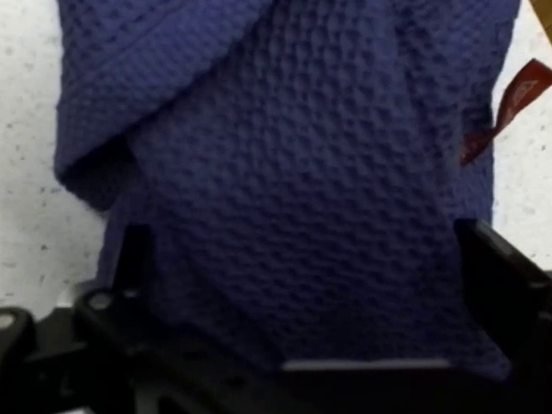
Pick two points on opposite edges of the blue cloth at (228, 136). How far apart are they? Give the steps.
Real span ≈ 10.6 cm
Edge pixels: (57, 131), (461, 145)
Apparent span = √((461 - 57)² + (145 - 131)²) = 404 px
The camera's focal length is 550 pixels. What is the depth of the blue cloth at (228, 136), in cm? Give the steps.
Depth = focal length · real span / apparent span = 550 · 10.6 / 404 = 14.4 cm
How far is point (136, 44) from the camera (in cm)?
13.6
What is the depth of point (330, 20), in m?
0.136
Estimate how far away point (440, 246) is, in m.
0.144
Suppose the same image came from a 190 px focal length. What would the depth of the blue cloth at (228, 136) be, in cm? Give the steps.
Depth = focal length · real span / apparent span = 190 · 10.6 / 404 = 5.0 cm
